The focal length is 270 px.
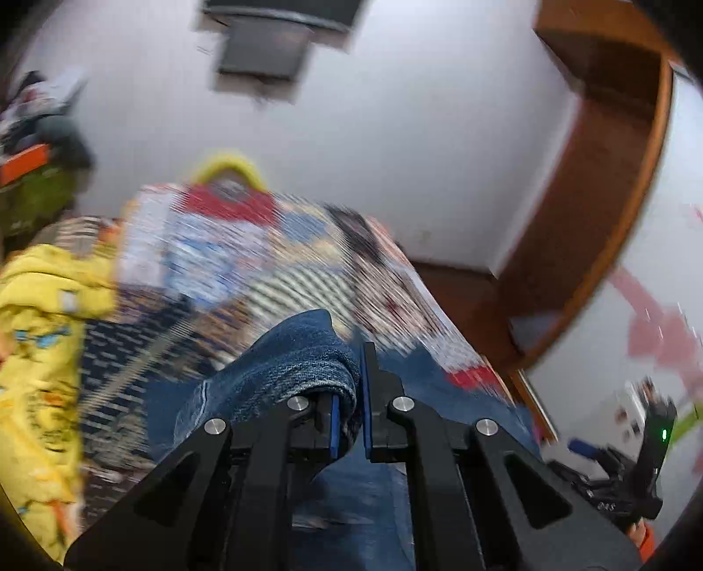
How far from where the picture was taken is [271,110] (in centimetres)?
102.7

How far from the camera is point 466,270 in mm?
2119

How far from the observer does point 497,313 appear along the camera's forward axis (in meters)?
1.82

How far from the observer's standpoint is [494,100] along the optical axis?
1200 mm

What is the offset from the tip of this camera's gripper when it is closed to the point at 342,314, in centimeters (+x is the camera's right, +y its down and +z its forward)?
(-1.8, 1.9, 35.0)

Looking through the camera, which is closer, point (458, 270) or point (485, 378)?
point (485, 378)

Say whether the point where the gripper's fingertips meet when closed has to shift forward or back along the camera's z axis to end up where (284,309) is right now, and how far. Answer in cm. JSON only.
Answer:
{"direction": "forward", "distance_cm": 29.9}

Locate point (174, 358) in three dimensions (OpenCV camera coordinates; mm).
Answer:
(-261, 109, 323)

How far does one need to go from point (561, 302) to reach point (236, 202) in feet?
6.70

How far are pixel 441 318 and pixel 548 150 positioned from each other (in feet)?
6.42

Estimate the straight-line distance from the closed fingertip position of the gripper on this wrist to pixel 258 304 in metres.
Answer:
0.34

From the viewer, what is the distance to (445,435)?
6.2 centimetres

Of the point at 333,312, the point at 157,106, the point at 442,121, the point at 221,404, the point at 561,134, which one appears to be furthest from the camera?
the point at 561,134

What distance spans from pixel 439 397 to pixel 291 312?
269 millimetres

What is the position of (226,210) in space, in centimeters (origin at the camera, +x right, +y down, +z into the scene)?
(-27.6, -16.3, 53.7)

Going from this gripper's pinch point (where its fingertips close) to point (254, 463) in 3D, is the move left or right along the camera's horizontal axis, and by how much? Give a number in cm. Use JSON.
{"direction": "left", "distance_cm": 2.3}

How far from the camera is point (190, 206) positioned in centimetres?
48.2

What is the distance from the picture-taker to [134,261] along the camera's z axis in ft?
1.19

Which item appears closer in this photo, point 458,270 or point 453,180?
point 453,180

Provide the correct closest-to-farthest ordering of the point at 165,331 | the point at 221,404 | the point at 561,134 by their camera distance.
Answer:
the point at 221,404 → the point at 165,331 → the point at 561,134

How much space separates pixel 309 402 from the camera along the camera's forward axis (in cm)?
7.9

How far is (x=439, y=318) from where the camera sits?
24.40 inches

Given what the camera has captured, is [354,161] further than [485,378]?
Yes

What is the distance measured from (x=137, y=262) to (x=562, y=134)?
100.71 inches

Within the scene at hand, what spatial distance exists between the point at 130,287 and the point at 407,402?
1.607 feet

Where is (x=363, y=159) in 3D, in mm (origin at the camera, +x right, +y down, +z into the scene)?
(60, -655, 1315)

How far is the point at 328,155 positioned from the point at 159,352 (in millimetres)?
1214
